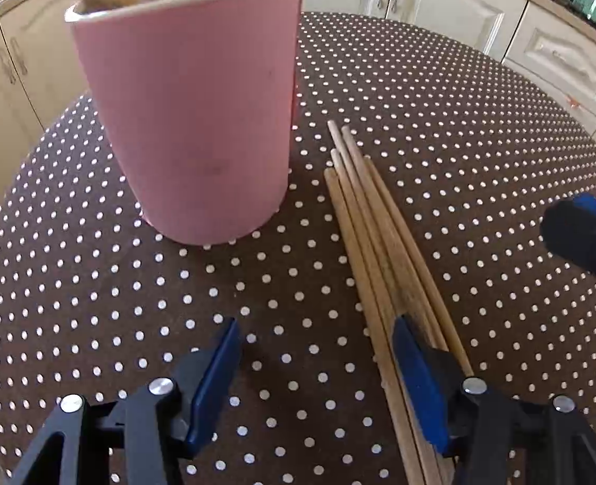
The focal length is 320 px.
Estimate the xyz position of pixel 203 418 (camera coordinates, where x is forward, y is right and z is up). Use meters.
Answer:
(0.073, -0.025, -0.046)

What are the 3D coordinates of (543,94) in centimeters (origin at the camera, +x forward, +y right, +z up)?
(26.8, 29.0, 17.7)

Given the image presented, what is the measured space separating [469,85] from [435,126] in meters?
0.10

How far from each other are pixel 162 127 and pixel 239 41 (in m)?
0.04

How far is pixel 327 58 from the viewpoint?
0.24 metres

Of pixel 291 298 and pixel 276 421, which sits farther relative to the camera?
pixel 291 298

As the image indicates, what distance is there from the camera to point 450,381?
0.08 metres

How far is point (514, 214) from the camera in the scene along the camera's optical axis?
16.8 centimetres

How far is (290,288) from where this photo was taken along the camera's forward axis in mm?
140

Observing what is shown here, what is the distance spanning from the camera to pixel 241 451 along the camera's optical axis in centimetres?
10.4

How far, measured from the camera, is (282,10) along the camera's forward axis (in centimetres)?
7.3

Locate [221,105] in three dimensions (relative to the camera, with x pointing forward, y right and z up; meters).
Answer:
(0.089, -0.023, 0.041)

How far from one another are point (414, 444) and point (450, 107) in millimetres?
231

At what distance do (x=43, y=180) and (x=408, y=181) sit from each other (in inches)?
9.12

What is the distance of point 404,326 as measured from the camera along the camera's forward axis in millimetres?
108

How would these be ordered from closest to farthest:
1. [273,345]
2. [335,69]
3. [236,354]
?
1. [236,354]
2. [273,345]
3. [335,69]

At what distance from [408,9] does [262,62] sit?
1029 mm

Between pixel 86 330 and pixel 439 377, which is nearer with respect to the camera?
pixel 439 377

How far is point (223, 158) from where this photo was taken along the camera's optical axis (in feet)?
0.35

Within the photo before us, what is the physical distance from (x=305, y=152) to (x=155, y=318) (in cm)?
12.0

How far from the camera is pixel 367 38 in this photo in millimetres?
269

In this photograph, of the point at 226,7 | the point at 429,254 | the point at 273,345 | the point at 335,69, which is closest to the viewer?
the point at 226,7

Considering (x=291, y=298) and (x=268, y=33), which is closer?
(x=268, y=33)
